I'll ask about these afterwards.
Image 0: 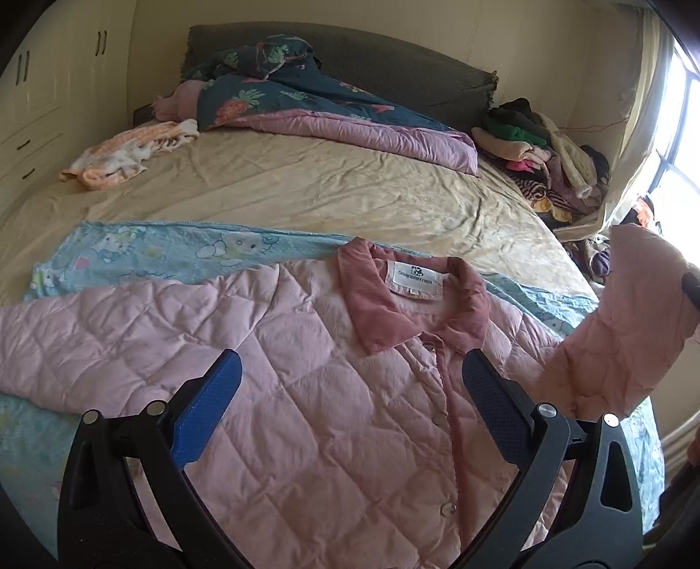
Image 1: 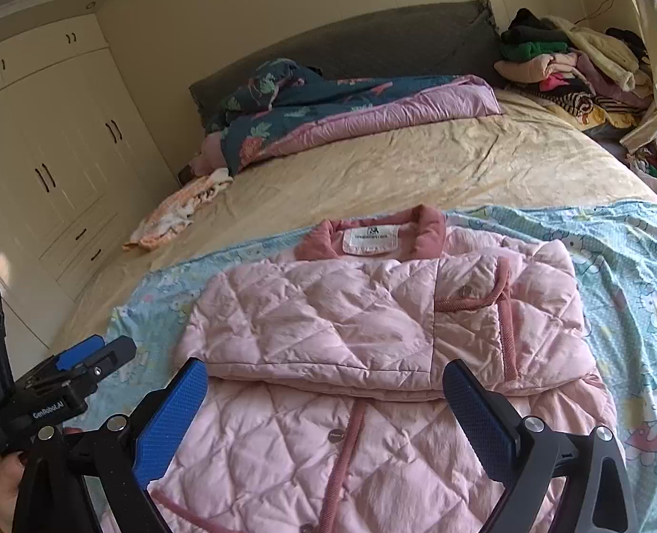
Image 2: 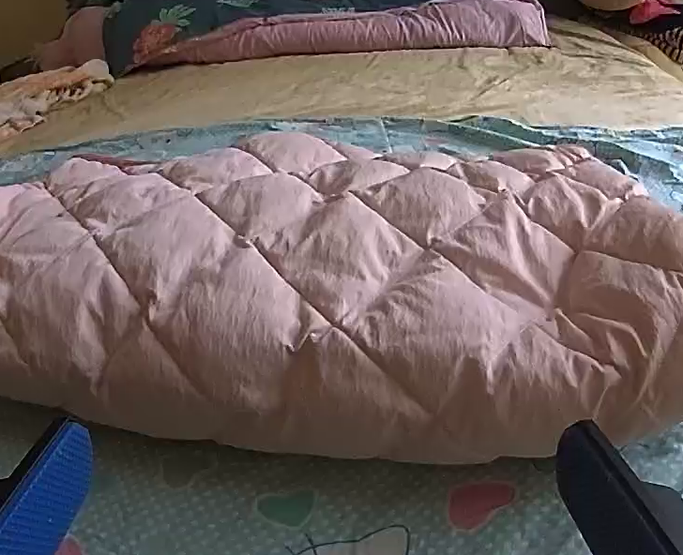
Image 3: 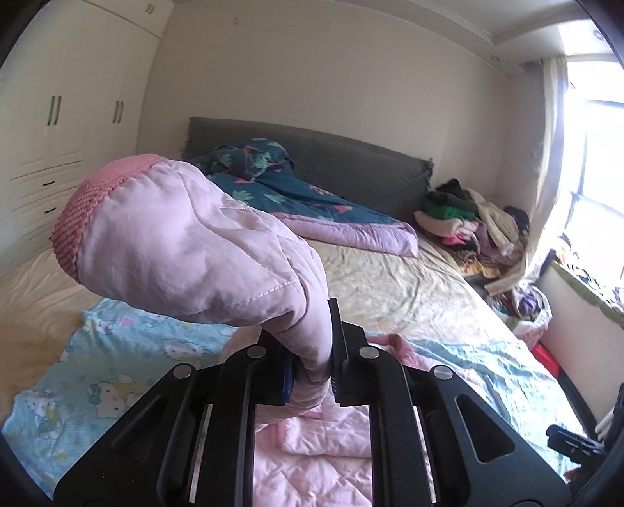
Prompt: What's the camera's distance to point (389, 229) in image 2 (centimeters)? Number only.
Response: 31.9

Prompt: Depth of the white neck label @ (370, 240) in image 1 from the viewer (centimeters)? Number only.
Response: 45.9

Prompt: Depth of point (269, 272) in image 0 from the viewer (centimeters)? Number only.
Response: 32.9

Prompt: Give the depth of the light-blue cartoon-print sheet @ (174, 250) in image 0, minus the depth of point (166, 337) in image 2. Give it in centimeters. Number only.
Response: 8.9

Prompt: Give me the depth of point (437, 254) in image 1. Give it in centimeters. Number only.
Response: 37.4

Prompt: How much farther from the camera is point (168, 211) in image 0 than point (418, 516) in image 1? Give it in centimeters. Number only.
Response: 27.7

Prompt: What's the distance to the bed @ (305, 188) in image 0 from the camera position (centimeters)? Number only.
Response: 59.5

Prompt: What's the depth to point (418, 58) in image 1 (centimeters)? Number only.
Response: 135.9

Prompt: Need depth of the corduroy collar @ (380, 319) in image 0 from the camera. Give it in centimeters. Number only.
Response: 31.2

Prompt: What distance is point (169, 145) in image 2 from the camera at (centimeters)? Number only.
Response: 79.6

